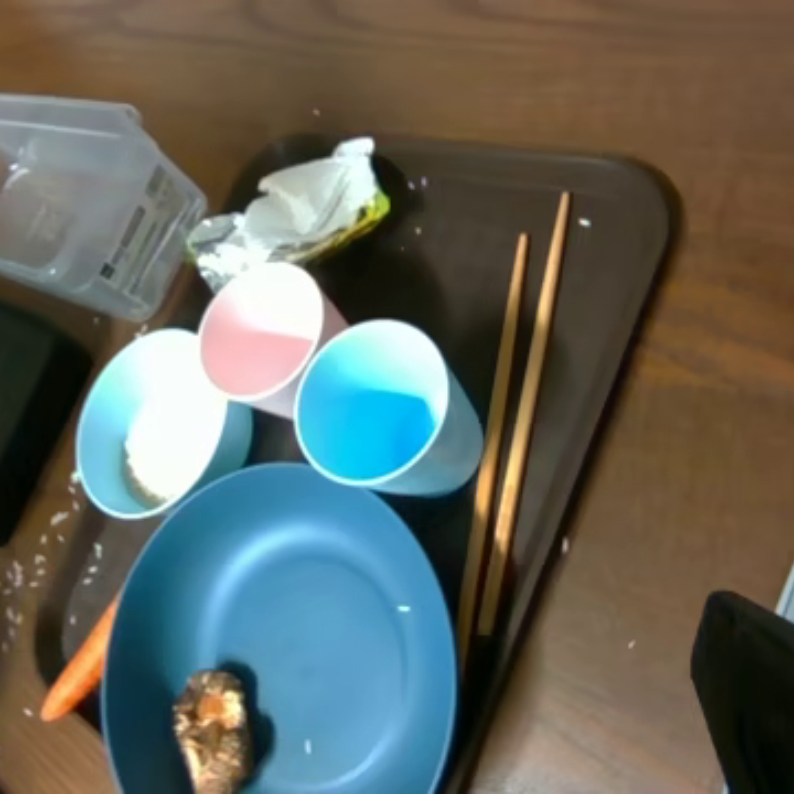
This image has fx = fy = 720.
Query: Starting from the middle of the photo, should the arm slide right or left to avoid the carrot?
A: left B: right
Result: B: right
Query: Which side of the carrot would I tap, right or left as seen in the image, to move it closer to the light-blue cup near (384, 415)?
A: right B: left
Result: B: left
